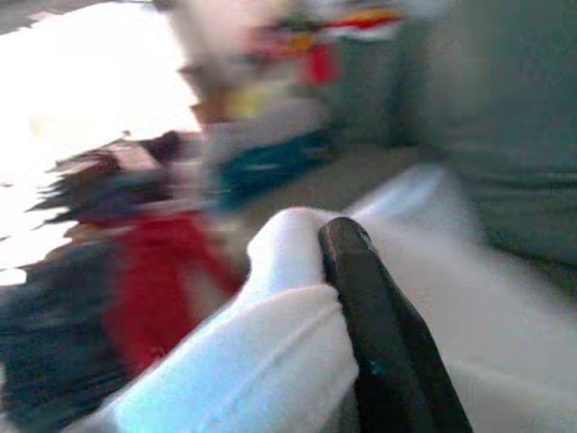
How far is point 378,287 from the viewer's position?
2.67 inches

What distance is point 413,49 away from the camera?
94.3cm

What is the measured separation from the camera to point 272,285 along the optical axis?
7.1cm

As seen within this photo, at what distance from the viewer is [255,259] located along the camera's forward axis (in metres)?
0.083

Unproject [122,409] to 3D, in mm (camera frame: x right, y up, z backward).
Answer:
(-29, -35, -63)

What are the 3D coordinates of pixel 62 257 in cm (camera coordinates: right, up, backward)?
(-47.6, -10.0, -76.8)

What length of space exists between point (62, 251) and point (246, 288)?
85.2 centimetres

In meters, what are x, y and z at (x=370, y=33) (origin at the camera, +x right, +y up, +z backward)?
(0.241, 0.504, -1.029)

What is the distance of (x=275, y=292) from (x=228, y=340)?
1.2 centimetres

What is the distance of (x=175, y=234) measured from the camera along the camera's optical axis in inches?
32.62

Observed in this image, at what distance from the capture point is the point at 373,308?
0.064m

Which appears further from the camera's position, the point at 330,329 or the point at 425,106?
the point at 425,106

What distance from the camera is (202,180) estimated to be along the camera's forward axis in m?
1.046

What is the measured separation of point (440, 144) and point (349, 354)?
2.914ft

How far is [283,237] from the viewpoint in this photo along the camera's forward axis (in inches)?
3.35

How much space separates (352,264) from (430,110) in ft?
2.969

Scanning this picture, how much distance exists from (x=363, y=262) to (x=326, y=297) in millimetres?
11

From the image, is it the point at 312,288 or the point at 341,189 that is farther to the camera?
the point at 341,189

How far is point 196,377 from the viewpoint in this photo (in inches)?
2.47

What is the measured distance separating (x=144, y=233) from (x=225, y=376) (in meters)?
0.808

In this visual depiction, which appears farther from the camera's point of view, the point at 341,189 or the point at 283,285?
the point at 341,189
